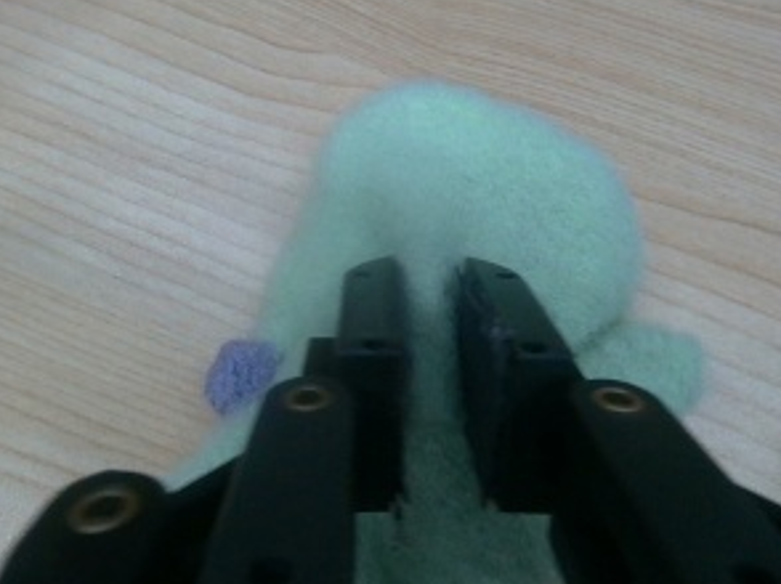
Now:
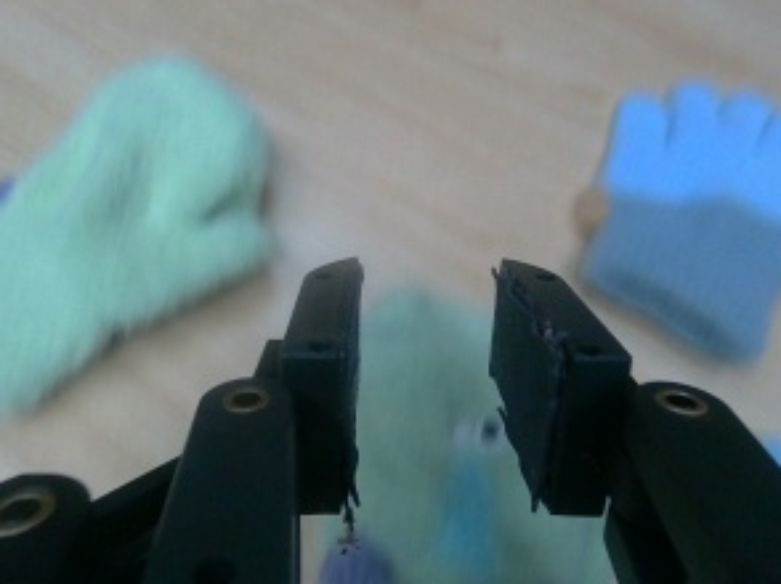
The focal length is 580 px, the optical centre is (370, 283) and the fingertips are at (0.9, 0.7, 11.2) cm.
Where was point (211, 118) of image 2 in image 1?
[545, 157]
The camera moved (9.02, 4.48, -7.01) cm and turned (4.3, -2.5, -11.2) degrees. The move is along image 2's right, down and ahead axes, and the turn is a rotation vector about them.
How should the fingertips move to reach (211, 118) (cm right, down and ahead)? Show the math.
Same point in image 1: (545, 157)
Lens distortion: small
With the camera's turn undone = (545, 157) rotated by (-4.3, 2.5, 11.2) degrees = (588, 239)
Shift in x = 588 - 211 = 377 px
Pixels from centre = 588 - 370 = 218 px
Depth = (focal length × move right - pixels from centre × move ahead) / shift = (580 × 9.02 - 218 × (-7.01)) / 377 = (5231.6 - (-1528.18)) / 377 = 6759.78 / 377 = 17.9 cm
Right of the camera = (x - centre x) × depth / focal length = (211 - 370) × 17.9 / 580 = -4.9 cm
Down from the camera = (y - centre y) × depth / focal length = (118 - 283) × 17.9 / 580 = -5.1 cm
From the fingertips = (right, down, depth) - fingertips = (-4.9, -5.1, 17.9) - (0.9, 0.7, 11.2) = (-5.8, -5.8, 6.7) cm
Would closing now pinch that exact spot? no
